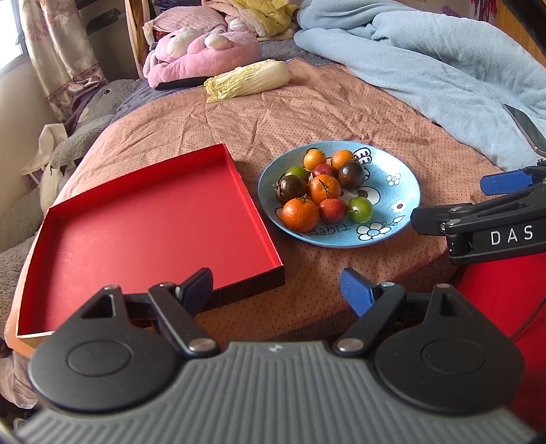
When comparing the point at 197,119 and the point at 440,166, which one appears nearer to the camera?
the point at 440,166

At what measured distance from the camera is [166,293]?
0.286 feet

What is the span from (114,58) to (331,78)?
178.9 cm

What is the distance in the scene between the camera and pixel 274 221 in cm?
26.4

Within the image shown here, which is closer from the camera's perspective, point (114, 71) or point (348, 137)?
point (348, 137)

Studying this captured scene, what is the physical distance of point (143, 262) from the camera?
0.26 meters

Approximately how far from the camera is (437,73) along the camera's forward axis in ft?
1.34

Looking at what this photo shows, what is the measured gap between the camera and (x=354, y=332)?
0.209 ft

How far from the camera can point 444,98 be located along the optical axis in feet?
1.25

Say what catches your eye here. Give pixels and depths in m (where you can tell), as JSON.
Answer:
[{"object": "pink plush toy", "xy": [201, 58], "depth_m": 0.589}, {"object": "empty red tray", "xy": [150, 232], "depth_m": 0.296}, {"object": "phone", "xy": [526, 128]}, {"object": "blue plate", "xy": [396, 191], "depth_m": 0.307}, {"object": "napa cabbage", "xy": [249, 80], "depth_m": 0.537}, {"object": "light blue blanket", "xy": [427, 65], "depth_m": 0.422}]

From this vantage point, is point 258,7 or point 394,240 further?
point 258,7

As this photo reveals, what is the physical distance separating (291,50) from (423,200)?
86.3 cm

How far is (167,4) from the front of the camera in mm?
1092

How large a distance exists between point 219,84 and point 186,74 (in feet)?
0.51

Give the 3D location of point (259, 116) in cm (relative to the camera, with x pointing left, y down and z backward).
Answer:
(3.5, -18.5, -48.1)

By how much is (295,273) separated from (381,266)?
0.09m

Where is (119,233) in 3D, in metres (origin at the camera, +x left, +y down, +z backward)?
(0.215, 0.032, -0.298)

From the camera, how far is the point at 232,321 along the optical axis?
0.709 feet
